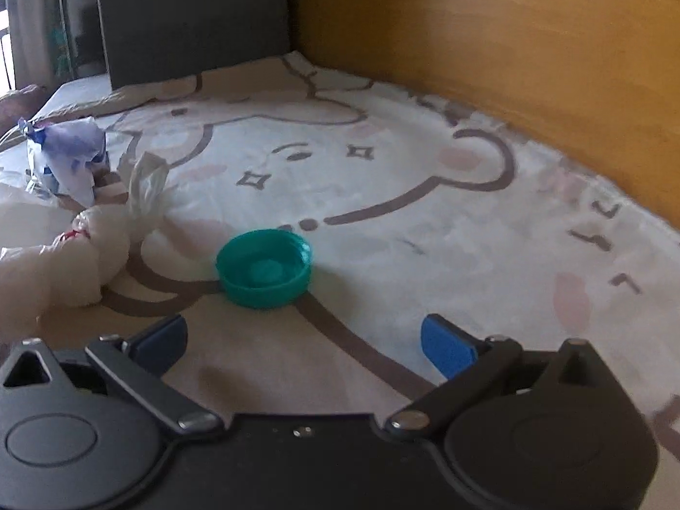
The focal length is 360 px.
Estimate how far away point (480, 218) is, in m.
0.23
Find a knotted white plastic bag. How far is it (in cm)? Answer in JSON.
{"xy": [72, 250], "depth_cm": 15.7}
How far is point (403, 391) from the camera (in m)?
0.13
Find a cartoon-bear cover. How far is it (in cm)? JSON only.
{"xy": [396, 162], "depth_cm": 29.9}
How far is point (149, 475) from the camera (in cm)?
4.0
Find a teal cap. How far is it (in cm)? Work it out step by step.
Pixel: (265, 268)
Endpoints: (215, 269), (311, 269)
Apparent span = 311 − 215 = 96 px
Real span ≈ 5.0 cm
Distance from the camera = focal length × real span ÷ apparent span = 360 × 5.0 ÷ 96 = 18.8 cm
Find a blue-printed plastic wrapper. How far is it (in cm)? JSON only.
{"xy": [66, 158], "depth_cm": 19.8}
